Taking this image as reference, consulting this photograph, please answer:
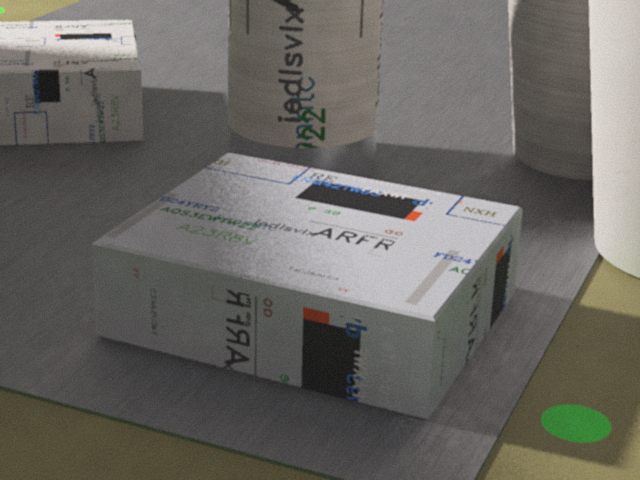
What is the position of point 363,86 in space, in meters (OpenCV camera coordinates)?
(0.015, -0.052, 0.432)

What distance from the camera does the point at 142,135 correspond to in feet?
1.55

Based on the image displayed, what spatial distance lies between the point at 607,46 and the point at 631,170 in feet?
0.12

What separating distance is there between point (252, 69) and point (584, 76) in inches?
4.44

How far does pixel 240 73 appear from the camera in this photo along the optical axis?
43.2 cm

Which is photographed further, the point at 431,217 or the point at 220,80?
the point at 220,80

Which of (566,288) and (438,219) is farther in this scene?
(566,288)

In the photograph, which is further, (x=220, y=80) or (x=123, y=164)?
(x=220, y=80)

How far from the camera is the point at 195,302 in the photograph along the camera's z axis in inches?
12.60

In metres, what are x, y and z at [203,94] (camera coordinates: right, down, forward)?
(-0.048, -0.061, 0.530)

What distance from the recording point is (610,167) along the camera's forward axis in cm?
37.6

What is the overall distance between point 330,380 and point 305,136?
5.39 inches

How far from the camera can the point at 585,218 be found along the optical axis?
421 millimetres

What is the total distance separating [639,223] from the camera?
0.37 meters

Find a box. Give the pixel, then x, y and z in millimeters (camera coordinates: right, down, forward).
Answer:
[311, 279], at (-2, 10, 310)

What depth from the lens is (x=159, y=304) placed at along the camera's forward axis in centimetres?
32.5

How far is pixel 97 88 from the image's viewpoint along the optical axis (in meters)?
0.46
